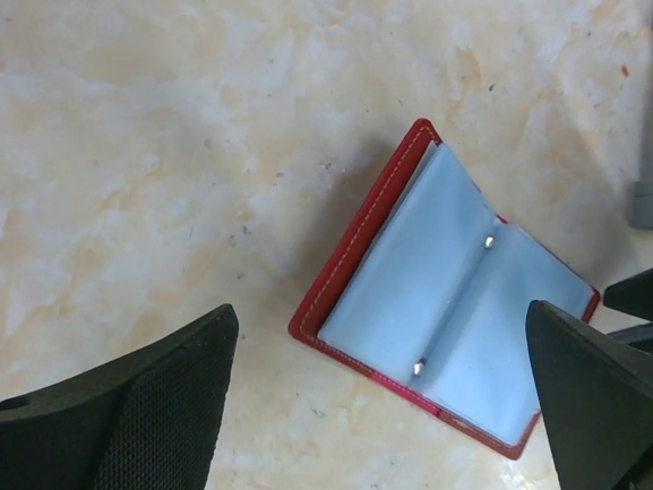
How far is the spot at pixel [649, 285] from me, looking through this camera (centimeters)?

Roughly 23.9cm.

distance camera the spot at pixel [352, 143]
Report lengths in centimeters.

Roughly 22.6cm.

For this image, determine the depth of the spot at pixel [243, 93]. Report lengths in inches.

Roughly 8.4in.

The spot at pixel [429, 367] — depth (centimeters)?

Roughly 22.1cm.

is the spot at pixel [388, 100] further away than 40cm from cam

No.

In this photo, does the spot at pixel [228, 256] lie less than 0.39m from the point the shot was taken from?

Yes.

